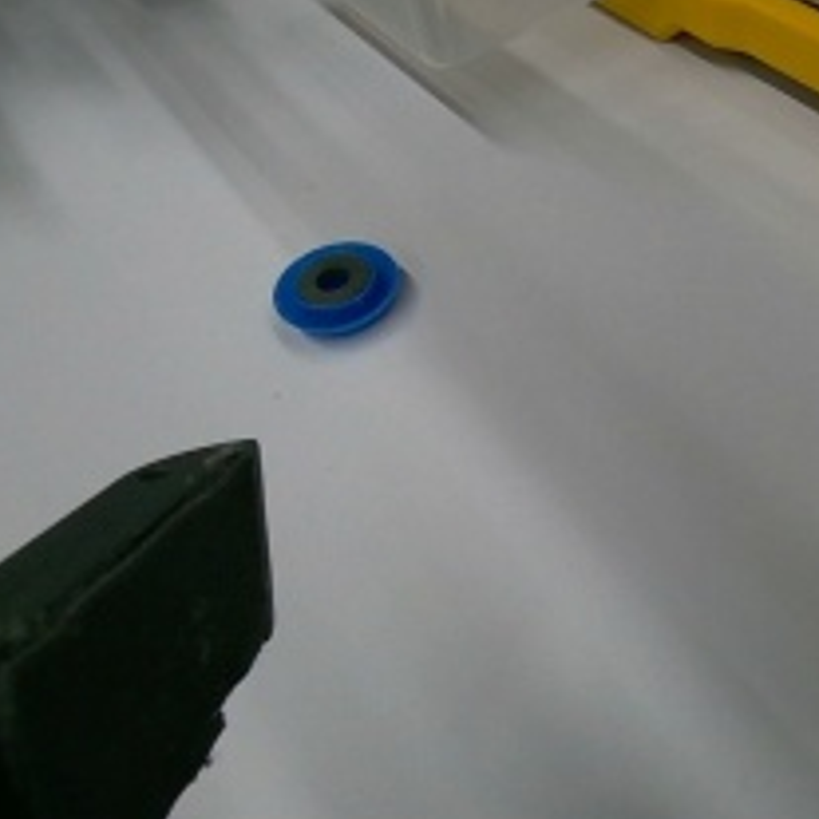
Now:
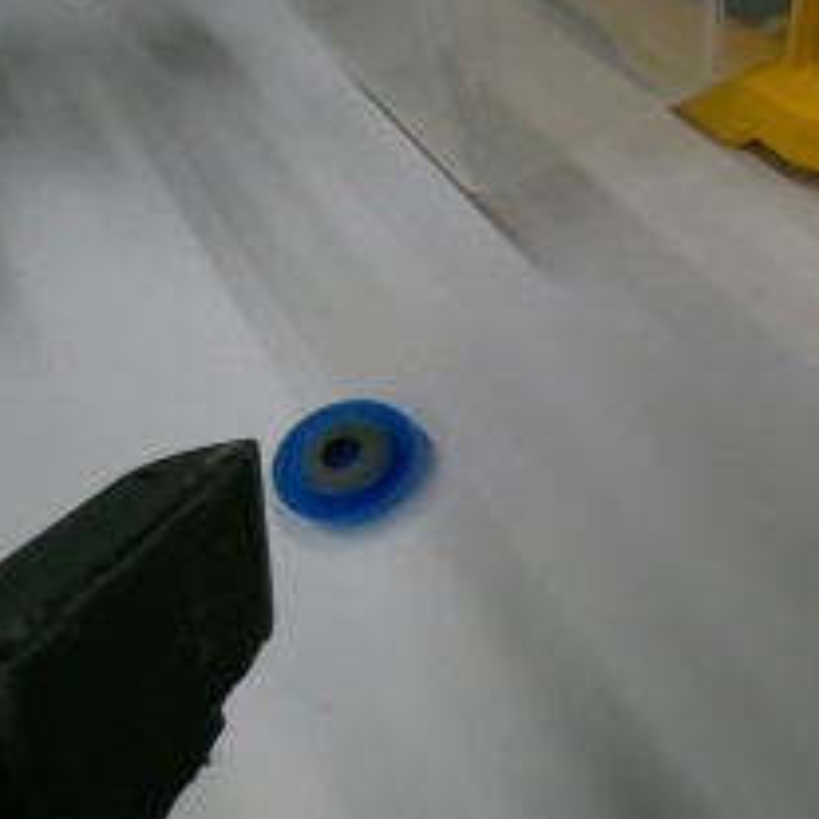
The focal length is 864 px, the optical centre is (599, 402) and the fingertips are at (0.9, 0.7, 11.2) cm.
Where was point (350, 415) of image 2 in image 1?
[340, 251]
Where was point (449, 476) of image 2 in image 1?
[425, 300]
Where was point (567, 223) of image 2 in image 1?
[519, 107]
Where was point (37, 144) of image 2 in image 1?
[35, 69]
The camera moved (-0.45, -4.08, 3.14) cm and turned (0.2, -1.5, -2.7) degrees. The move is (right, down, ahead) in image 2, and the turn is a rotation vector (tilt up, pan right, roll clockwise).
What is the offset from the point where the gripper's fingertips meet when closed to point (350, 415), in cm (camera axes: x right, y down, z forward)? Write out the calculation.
Same point in image 1: (340, 251)
Lens distortion: small
Without the rotation = (340, 251) rotated by (-0.2, 1.5, 2.7) degrees = (372, 244)
Shift in y = 244 - 415 = -171 px
Pixels from centre = 244 - 402 = -158 px
Depth = (focal length × move down - pixels from centre × move ahead) / shift = (864 × (-4.08) - (-158) × 3.14) / (-171) = (-3525.12 - (-496.12)) / (-171) = -3029 / (-171) = 17.7 cm
Right of the camera = (x - centre x) × depth / focal length = (350 - 599) × 17.7 / 864 = -5.1 cm
Down from the camera = (y - centre y) × depth / focal length = (415 - 402) × 17.7 / 864 = 0.3 cm
Offset = (right, down, depth) - fingertips = (-5.1, 0.3, 17.7) - (0.9, 0.7, 11.2) = (-6.0, -0.4, 6.5) cm
Between the fingers? no
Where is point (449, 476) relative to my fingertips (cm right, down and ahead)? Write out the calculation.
Same point in image 1: (425, 300)
Lens distortion: small
Without the rotation = (425, 300) rotated by (-0.2, 1.5, 2.7) degrees = (453, 296)
Shift in y = 296 - 476 = -180 px
Pixels from centre = 296 - 402 = -106 px
Depth = (focal length × move down - pixels from centre × move ahead) / shift = (864 × (-4.08) - (-106) × 3.14) / (-180) = (-3525.12 - (-332.84)) / (-180) = -3192.28 / (-180) = 17.7 cm
Right of the camera = (x - centre x) × depth / focal length = (449 - 599) × 17.7 / 864 = -3.1 cm
Down from the camera = (y - centre y) × depth / focal length = (476 - 402) × 17.7 / 864 = 1.5 cm
Offset = (right, down, depth) - fingertips = (-3.1, 1.5, 17.7) - (0.9, 0.7, 11.2) = (-4.0, 0.8, 6.5) cm
Between the fingers? no
